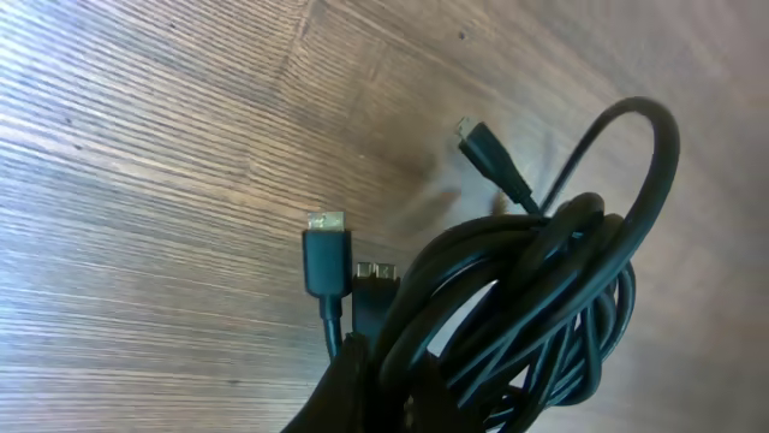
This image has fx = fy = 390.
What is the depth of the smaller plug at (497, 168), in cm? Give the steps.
Real span ≈ 1.4 cm
Edge pixels: (486, 178), (511, 158)
Apparent span = √((511 − 486)² + (178 − 158)²) = 32 px
Distance = focal length × real span ÷ apparent span = 390 × 1.4 ÷ 32 = 17.1 cm
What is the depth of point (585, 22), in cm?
22.3
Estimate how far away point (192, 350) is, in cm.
18.6
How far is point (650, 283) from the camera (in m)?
0.341
